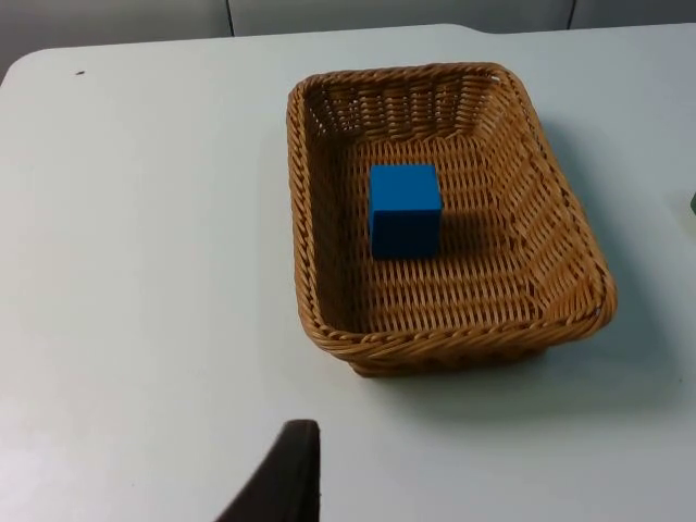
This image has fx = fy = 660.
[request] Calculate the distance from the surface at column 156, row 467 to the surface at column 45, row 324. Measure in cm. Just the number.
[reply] 15.3
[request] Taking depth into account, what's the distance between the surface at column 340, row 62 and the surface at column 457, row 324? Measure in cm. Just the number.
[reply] 36.4
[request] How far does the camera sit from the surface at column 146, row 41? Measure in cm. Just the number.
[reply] 81.3
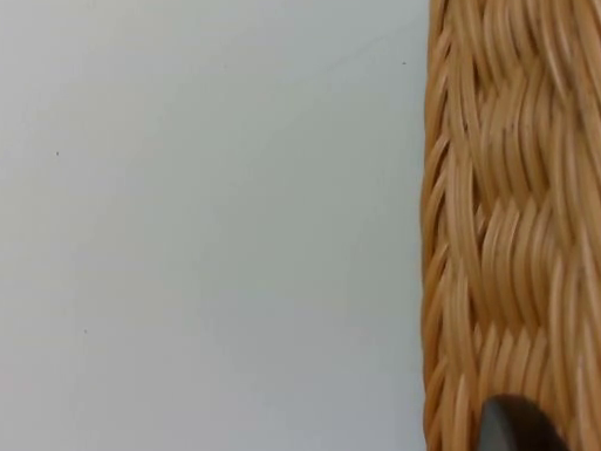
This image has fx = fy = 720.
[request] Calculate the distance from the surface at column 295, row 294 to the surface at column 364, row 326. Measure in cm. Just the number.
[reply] 3.5
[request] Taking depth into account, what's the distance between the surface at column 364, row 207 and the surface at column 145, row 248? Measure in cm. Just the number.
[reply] 9.8
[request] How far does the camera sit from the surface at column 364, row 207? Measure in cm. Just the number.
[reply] 31.7
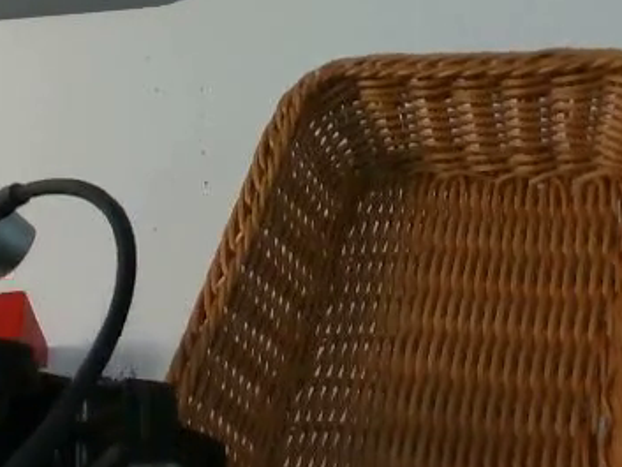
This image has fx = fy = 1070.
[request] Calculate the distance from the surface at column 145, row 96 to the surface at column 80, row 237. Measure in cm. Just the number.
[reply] 11.7
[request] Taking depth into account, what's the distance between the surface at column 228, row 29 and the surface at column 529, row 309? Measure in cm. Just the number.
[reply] 29.1
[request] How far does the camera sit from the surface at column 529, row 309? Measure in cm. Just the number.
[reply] 53.4
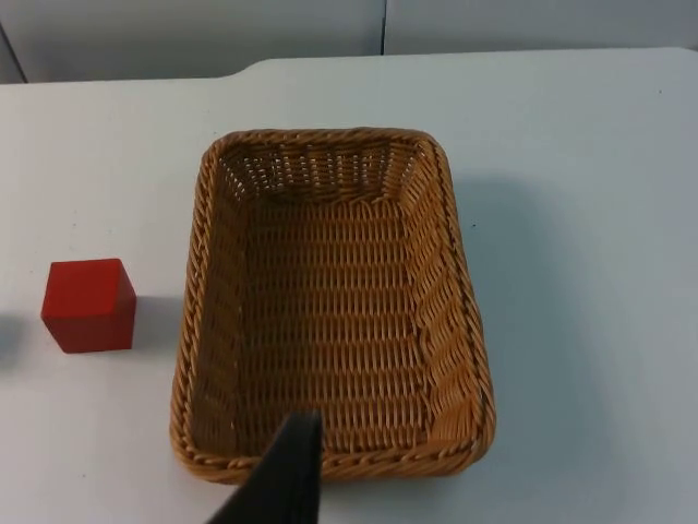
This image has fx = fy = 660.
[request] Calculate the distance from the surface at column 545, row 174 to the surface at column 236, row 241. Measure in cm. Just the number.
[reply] 29.2
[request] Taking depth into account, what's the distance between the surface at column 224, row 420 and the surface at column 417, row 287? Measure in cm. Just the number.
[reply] 18.2
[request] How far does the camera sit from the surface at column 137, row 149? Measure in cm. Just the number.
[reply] 63.3
